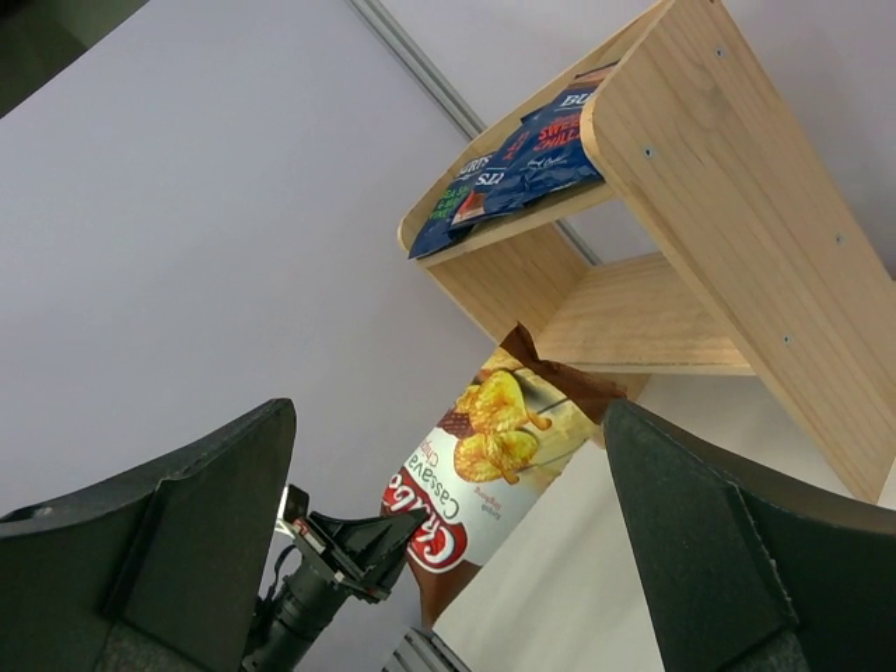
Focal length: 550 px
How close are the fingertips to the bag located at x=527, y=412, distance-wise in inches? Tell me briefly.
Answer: Something like 14.1 inches.
